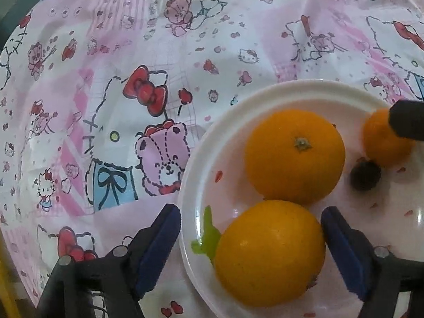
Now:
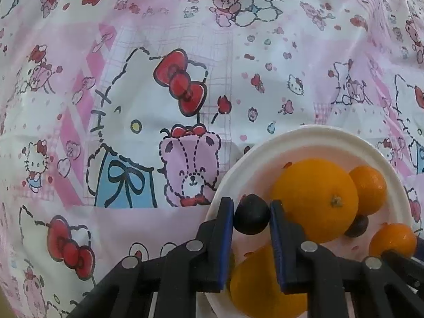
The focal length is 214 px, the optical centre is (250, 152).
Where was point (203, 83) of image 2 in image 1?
[164, 84]
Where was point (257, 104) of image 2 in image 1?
[215, 85]
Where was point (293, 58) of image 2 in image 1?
[242, 35]
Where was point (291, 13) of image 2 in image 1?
[236, 0]
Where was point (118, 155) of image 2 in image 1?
[103, 163]
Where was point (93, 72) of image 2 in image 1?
[79, 108]
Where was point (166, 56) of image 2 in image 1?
[132, 74]
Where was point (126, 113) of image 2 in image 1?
[106, 129]
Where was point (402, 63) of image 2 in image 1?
[373, 5]
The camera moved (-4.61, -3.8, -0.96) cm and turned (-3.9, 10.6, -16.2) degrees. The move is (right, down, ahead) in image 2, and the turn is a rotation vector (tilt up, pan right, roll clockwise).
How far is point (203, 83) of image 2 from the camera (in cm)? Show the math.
Match in image 1: (164, 84)
Lens distortion: too large to triangulate
Estimated depth ≈ 15.9 cm
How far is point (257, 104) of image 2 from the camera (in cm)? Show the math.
Match in image 1: (215, 85)
Lens distortion: small
Corrected for the turn = (215, 85) rotated by (3.9, -10.6, 16.2) degrees = (196, 52)
Shift in x = 196 − 257 = -61 px
Pixels from centre = 196 − 250 = -54 px
Depth = (focal length × move right − pixels from centre × move ahead) ÷ shift = (214 × (-4.61) − (-54) × (-0.96)) ÷ (-61) = (-986.54 − 51.84) ÷ (-61) = -1038.38 ÷ (-61) = 17.0 cm
